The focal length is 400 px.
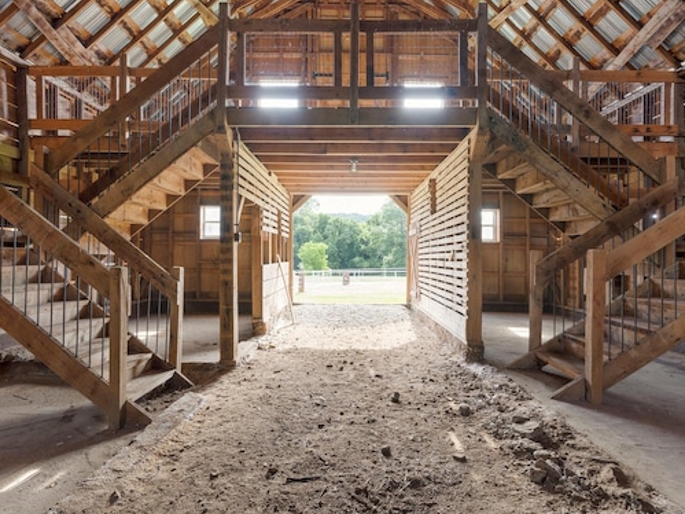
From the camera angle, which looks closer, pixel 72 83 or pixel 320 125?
pixel 320 125

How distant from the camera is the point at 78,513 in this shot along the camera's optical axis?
2142 mm

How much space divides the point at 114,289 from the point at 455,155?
5078 millimetres

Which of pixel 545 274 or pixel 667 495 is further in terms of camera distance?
pixel 545 274

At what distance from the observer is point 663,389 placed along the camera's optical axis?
12.5 ft

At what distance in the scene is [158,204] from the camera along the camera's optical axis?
21.0 ft

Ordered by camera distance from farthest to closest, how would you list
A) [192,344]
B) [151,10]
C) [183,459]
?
[151,10], [192,344], [183,459]

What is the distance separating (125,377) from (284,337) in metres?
4.23

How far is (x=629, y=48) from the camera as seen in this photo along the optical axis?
6.88 m

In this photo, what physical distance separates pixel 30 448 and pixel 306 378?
265cm

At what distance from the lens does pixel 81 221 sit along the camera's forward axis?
4.89m

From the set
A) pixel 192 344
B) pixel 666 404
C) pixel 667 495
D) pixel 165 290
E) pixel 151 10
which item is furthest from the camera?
pixel 151 10

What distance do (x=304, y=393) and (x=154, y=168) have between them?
3.17 metres

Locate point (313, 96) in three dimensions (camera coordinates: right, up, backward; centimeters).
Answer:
(-35, 198, -483)

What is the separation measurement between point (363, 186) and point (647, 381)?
7.11 meters

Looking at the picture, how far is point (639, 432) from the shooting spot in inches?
112

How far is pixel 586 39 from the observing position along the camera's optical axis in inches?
309

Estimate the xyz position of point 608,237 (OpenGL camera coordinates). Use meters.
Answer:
(3.20, 0.24, -4.65)

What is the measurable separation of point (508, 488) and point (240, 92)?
187 inches

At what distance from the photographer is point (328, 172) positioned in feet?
27.1

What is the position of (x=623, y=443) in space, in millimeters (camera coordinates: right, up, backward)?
(1910, -1257, -2673)

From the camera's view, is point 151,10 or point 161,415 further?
point 151,10

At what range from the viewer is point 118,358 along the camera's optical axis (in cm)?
311
